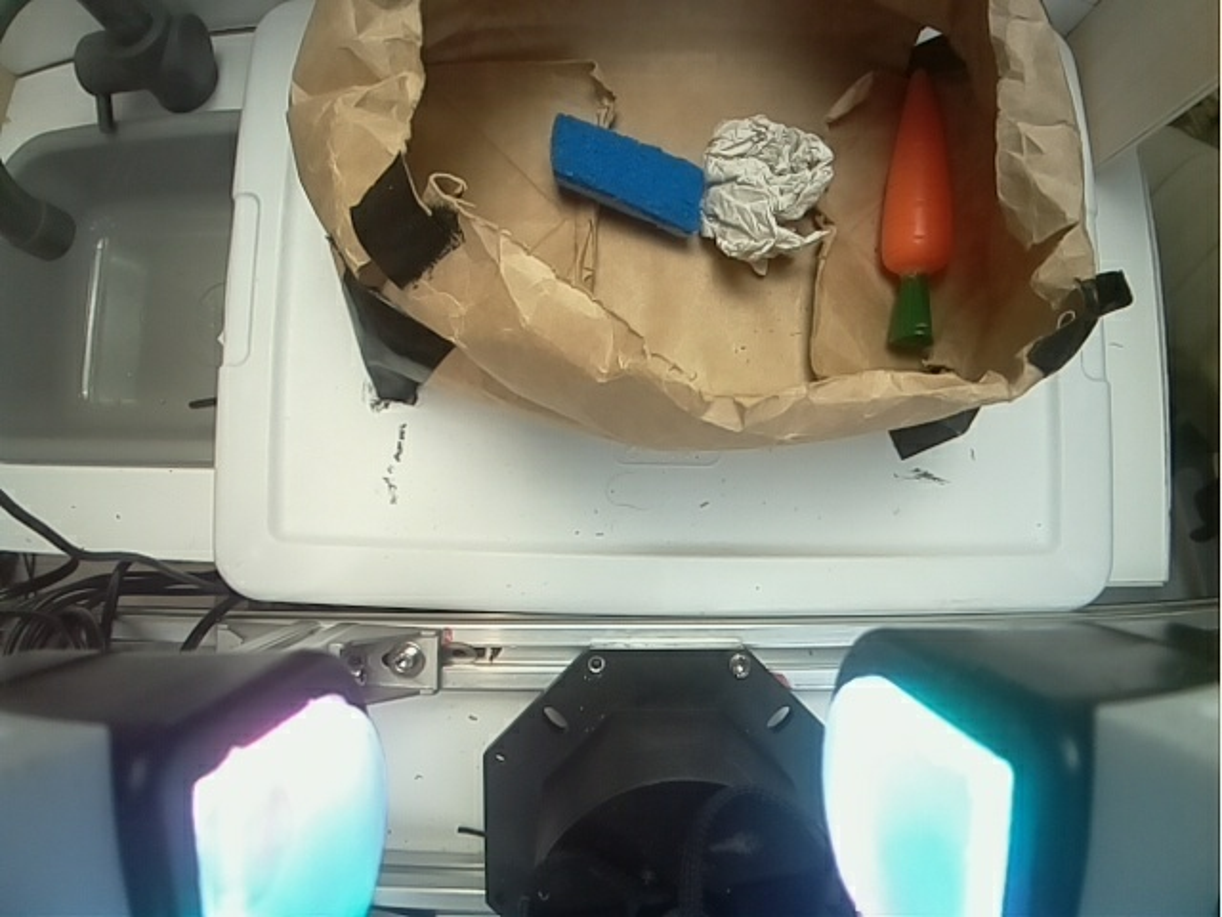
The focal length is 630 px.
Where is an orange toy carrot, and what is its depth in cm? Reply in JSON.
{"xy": [919, 190], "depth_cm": 26.7}
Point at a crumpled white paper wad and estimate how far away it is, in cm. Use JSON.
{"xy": [770, 186], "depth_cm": 25.5}
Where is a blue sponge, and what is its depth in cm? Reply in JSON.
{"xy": [629, 174], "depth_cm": 26.5}
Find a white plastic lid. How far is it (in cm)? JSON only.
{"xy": [667, 514], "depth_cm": 28.1}
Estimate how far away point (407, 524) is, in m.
0.284
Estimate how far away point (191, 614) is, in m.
0.287
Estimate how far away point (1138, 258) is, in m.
0.285
